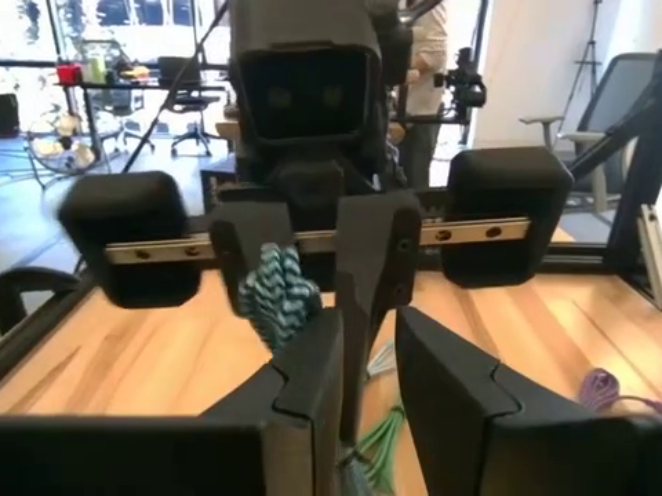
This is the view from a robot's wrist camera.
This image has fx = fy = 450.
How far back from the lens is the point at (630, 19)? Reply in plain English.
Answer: 11.0 feet or so.
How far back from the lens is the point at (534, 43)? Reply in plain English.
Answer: 11.8 feet or so.
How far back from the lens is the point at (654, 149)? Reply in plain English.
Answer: 1.8 feet or so.
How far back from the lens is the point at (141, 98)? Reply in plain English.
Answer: 12.7 feet or so.
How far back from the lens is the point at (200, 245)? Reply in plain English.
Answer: 0.6 feet or so.
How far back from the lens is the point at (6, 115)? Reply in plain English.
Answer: 12.6 feet or so.
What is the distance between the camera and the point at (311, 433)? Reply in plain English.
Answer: Roughly 0.2 feet.
